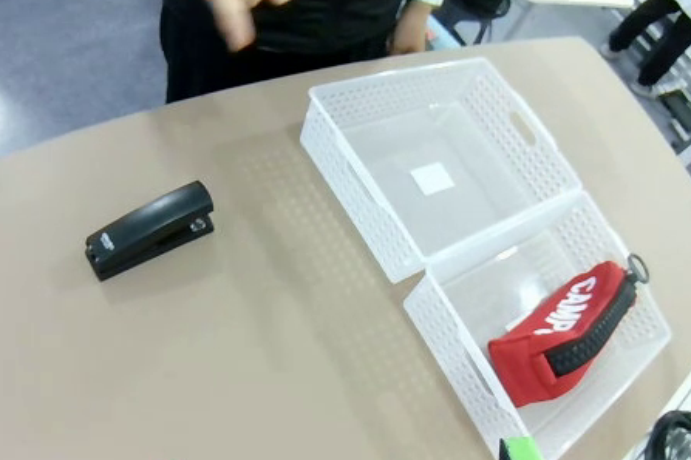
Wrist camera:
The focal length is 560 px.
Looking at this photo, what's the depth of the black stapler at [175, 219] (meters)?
Approximately 0.468m.

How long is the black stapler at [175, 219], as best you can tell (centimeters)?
Approximately 11.6cm.

